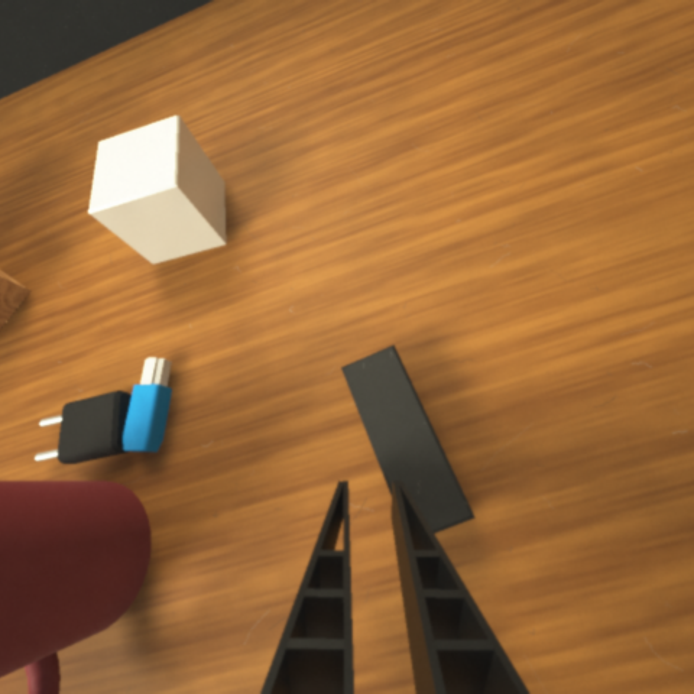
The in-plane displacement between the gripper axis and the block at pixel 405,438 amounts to 1.5 centimeters to the right and 1.1 centimeters up.
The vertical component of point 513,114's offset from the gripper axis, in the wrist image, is 14.4 centimeters up.
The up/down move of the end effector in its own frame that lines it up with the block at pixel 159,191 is 10.2 centimeters up.
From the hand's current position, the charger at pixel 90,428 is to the left.
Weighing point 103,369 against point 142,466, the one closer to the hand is point 142,466.
